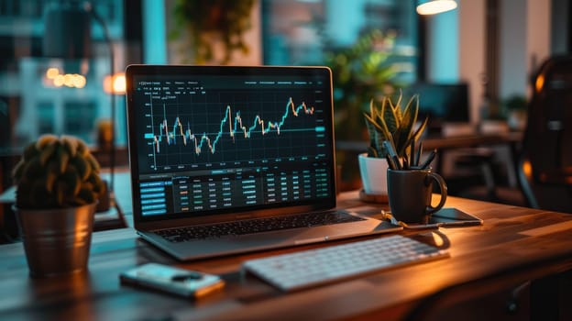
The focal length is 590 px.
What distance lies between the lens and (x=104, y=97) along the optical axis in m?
4.03

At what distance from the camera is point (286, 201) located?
1.27m

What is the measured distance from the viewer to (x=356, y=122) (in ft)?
13.9

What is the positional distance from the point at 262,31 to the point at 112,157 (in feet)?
8.85

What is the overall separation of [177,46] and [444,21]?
9.85ft

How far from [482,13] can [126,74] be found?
5382mm

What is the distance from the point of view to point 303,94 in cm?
131

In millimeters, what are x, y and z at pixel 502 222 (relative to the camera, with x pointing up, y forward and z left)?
(-127, 1214, -445)

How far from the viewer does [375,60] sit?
177 inches

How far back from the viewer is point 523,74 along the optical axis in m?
6.07

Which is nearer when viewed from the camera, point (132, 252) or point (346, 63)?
point (132, 252)

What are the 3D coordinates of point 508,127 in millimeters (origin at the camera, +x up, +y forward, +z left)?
(280, 5086, -1911)

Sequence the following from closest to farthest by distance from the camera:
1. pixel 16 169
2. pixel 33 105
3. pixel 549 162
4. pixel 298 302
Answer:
pixel 298 302 → pixel 16 169 → pixel 549 162 → pixel 33 105

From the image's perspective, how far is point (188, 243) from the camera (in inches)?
39.8

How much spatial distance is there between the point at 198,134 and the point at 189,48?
294cm

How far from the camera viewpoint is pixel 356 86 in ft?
14.1

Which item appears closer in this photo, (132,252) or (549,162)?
(132,252)

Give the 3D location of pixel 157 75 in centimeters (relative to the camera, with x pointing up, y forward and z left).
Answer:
(17, 116, 25)

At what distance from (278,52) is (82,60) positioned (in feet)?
7.00

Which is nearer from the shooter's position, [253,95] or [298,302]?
[298,302]

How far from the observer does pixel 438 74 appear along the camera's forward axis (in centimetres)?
591

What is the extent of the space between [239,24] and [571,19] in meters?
4.42

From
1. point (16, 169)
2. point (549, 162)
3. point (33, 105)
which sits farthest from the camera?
point (33, 105)
